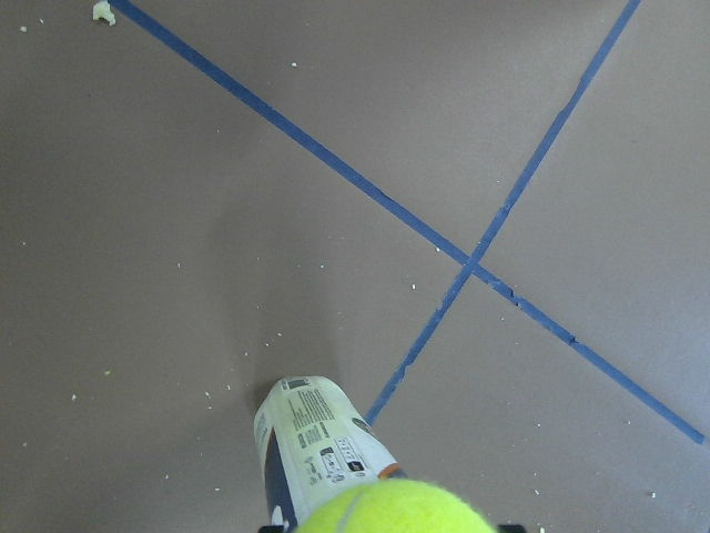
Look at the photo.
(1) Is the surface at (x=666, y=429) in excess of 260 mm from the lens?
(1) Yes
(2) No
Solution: (1)
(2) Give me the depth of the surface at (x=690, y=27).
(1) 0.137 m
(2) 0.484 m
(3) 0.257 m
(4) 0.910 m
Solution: (2)
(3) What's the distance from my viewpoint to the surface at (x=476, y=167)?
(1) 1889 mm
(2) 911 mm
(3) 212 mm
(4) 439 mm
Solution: (4)
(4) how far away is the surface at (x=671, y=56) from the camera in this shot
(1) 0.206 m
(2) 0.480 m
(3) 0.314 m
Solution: (2)
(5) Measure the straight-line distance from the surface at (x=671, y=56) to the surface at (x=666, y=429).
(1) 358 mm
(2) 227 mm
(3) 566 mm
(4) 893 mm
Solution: (1)
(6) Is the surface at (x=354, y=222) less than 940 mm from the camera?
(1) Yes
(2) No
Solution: (1)
